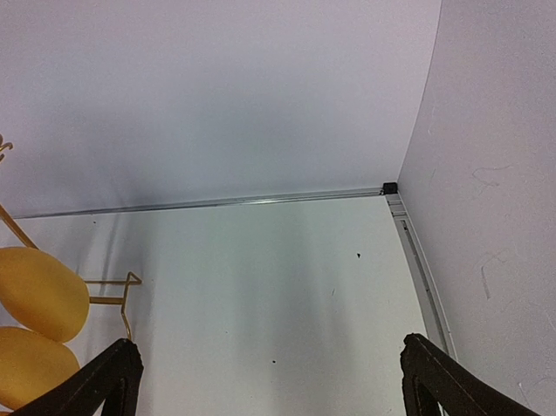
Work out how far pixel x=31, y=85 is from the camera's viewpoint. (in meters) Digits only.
0.367
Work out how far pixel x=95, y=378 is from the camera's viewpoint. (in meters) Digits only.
0.063
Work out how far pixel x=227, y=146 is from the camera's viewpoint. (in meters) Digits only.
0.515
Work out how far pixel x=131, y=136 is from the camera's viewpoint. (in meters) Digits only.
0.477
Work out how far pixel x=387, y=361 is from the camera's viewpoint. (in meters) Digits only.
0.370
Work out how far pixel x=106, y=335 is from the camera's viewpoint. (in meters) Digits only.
0.401
